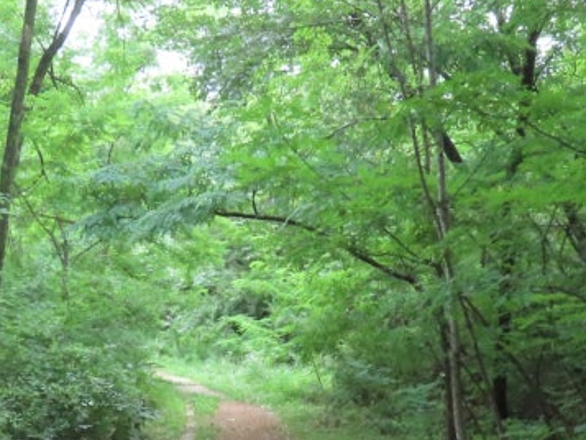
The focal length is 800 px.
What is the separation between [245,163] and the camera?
24.3 ft

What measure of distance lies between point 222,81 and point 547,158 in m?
5.21

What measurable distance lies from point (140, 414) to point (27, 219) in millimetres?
4556

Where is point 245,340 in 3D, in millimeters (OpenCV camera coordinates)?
(-1700, 4256, 27994)

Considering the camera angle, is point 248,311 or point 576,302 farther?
point 248,311

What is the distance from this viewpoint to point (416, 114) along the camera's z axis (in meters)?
5.53

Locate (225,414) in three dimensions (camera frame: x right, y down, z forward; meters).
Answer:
(-1.65, 4.74, 19.28)

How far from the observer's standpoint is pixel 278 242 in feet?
31.3

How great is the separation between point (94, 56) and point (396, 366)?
390 inches

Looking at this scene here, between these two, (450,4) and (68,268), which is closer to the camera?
(450,4)

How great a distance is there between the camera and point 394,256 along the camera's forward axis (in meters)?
8.20

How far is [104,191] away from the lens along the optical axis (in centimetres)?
1072

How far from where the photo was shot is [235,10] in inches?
395

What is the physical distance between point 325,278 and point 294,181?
4.60 m

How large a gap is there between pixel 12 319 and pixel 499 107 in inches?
342

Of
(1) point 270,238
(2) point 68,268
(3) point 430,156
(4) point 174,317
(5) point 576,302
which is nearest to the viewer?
(5) point 576,302

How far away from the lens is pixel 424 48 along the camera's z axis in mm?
7969

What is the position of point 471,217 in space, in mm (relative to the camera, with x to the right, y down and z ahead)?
(1341, -13, 6101)

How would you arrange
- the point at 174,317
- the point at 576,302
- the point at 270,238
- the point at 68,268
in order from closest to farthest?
the point at 576,302
the point at 270,238
the point at 68,268
the point at 174,317

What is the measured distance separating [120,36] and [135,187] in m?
7.00

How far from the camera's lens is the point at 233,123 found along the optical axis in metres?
10.6

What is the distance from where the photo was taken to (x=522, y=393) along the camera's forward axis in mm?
9344
